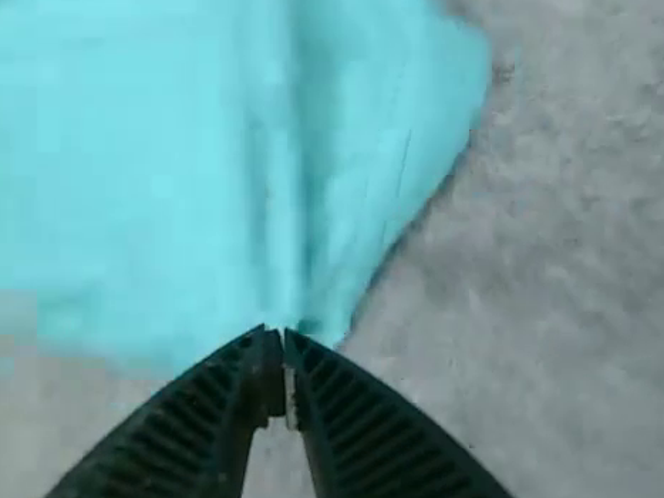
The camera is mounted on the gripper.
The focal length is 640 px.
**Question:** How far back is the spot at pixel (x=570, y=443) relative to the spot at pixel (x=47, y=275), as seen by the camera? Reply in plain English.
**Answer:** It's 1.5in farther away.

**Question:** Check whether the distance from the camera to the spot at pixel (x=2, y=172) is below 10in. Write 1 for yes and 0 for no.
**Answer:** 1

**Question:** What is the depth value of the spot at pixel (x=424, y=150)? Reply in plain English.
**Answer:** The spot at pixel (x=424, y=150) sits about 6.7in away.

**Question:** Please compute the straight-line distance between the spot at pixel (x=570, y=443) and the spot at pixel (x=424, y=150). Reply in plain English.
**Answer:** Looks like 4.3in.

**Question:** Give me the range from the camera to the spot at pixel (x=164, y=66). Reply in plain English.
**Answer:** 6.2in from the camera.

**Question:** Please report the distance between the lens and the spot at pixel (x=478, y=97). Reply in plain English.
**Answer:** 6.7in from the camera.

**Question:** Is the spot at pixel (x=88, y=155) more distant from the camera than 3in? Write 1 for yes and 0 for no.
**Answer:** 1

**Question:** Can you measure the spot at pixel (x=164, y=66) to the spot at pixel (x=2, y=172)? Reply in plain English.
**Answer:** Somewhere around 1.9in.

